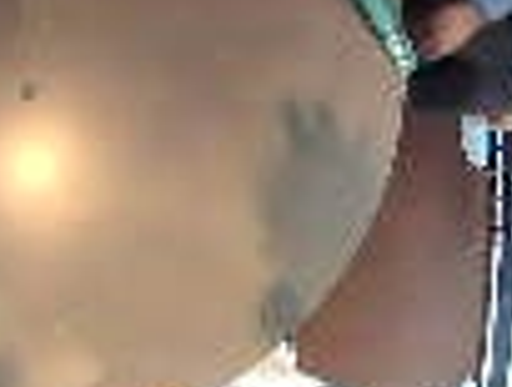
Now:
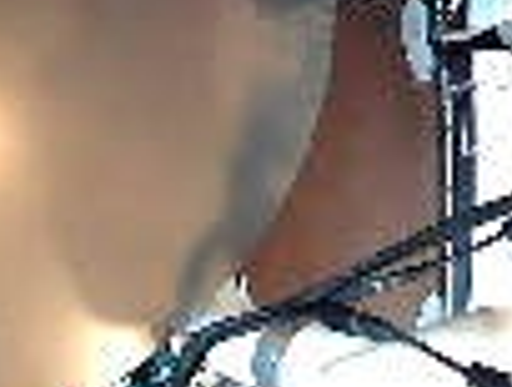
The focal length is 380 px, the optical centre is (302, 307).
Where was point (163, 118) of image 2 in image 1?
[237, 178]
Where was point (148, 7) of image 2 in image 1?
[235, 73]
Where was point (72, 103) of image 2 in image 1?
[157, 151]
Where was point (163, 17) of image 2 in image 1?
[247, 84]
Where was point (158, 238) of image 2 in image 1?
[218, 291]
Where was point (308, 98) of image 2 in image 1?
[373, 175]
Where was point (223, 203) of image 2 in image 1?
[283, 266]
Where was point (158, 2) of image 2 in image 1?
[244, 69]
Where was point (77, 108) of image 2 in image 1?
[161, 157]
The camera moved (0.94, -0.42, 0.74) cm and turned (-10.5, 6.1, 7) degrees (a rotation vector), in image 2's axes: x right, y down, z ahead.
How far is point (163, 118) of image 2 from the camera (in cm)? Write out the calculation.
In image 1: (237, 178)
Lens distortion: too large to triangulate
Depth by eye ~ 31.0 cm
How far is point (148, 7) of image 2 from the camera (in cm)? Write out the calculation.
In image 1: (235, 73)
Lens distortion: too large to triangulate
Depth by eye ~ 26.5 cm
